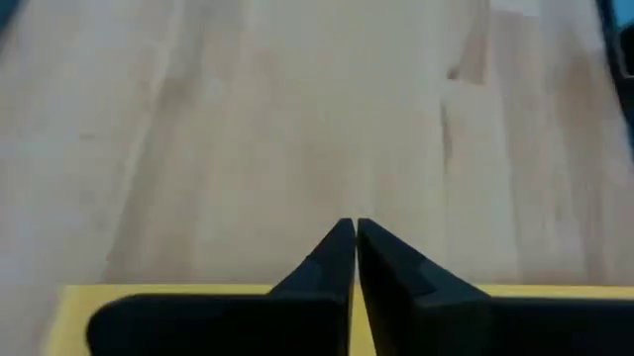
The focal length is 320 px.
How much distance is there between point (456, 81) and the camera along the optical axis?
217 millimetres

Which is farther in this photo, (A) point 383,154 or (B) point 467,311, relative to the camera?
(A) point 383,154

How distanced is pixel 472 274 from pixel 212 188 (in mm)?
148

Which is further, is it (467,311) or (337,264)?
(337,264)

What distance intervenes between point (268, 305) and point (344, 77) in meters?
0.186

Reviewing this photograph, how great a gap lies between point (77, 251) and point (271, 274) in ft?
0.296

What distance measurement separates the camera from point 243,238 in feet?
0.530

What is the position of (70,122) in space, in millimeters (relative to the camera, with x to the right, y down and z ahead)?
(-129, -31, 165)

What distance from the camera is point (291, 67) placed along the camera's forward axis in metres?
0.198

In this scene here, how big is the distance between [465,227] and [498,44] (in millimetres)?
146

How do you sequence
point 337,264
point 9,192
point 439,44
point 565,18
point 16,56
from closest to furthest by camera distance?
point 337,264, point 9,192, point 16,56, point 439,44, point 565,18

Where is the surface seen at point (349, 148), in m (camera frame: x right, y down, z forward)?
(0.017, -0.019, 0.187)

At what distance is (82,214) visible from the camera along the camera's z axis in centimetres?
15.2

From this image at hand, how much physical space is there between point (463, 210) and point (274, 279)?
11.4 cm

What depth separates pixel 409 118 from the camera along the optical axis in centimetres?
20.1

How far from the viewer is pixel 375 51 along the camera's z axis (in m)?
0.213

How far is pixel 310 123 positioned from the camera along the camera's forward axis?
188mm

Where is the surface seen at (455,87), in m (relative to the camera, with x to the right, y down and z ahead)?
(0.091, -0.063, 0.215)

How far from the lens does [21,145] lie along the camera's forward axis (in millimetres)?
157

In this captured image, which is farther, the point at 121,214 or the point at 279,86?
the point at 279,86

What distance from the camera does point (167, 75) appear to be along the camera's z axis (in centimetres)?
18.2

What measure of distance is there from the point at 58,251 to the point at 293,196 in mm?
112

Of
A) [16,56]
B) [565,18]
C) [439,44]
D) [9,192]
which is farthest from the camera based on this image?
[565,18]
